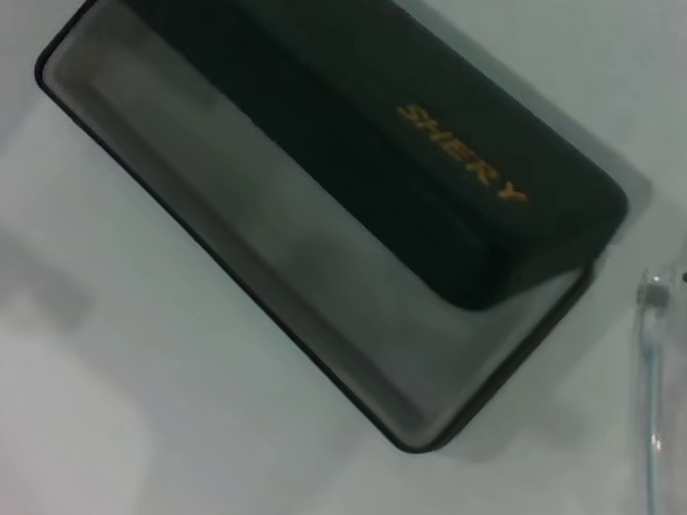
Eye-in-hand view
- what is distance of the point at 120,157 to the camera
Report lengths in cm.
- 27.3 centimetres
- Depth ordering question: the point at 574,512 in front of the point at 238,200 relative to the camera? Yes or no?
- yes
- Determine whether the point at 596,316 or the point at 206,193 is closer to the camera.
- the point at 596,316
